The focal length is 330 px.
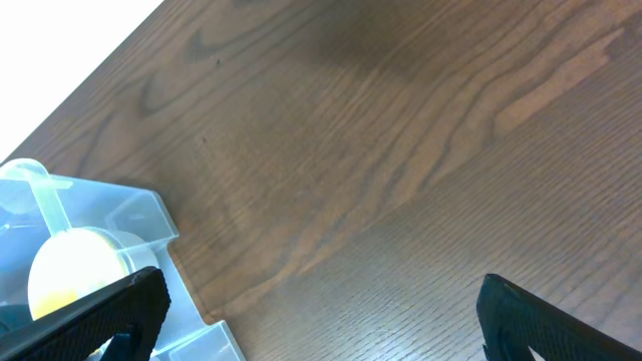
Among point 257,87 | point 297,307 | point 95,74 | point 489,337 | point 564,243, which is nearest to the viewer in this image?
point 489,337

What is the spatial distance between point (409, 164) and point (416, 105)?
0.178 ft

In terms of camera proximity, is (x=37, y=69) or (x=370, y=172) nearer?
(x=370, y=172)

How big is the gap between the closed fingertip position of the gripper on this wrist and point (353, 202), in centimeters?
21.5

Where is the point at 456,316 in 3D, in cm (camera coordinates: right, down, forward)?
(11.9, 11.8, 27.8)

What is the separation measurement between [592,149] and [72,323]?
0.333 m

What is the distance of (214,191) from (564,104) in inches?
13.06

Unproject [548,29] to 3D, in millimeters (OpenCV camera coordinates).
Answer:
(192, -125, 269)

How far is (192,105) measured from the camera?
361 mm

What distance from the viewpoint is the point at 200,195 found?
352 millimetres

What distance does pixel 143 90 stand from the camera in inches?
14.96

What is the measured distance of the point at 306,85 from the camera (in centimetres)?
32.5

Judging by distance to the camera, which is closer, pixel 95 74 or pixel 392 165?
pixel 392 165

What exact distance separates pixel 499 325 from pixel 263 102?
29.8cm

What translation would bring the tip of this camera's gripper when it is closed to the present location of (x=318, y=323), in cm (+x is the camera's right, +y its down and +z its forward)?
(0.1, 10.3, 21.5)

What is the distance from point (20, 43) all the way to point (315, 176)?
1.439 ft

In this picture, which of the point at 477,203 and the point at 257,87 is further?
the point at 257,87

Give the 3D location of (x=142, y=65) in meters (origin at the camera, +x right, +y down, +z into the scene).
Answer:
(-0.207, -0.134, 0.382)

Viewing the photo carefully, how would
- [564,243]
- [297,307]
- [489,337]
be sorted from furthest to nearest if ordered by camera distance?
[297,307] → [564,243] → [489,337]

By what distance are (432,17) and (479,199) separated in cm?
16.9

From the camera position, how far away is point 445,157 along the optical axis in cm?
28.6

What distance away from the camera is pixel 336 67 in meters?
0.318

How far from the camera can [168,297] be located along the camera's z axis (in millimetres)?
101

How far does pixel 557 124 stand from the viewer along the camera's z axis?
26.4 centimetres

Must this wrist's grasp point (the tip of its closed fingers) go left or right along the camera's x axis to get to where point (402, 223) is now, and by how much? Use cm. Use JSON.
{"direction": "right", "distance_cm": 7.7}

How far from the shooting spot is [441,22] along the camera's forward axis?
0.959 feet

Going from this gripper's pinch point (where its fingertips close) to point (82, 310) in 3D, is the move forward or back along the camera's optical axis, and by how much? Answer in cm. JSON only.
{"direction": "back", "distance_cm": 2.4}
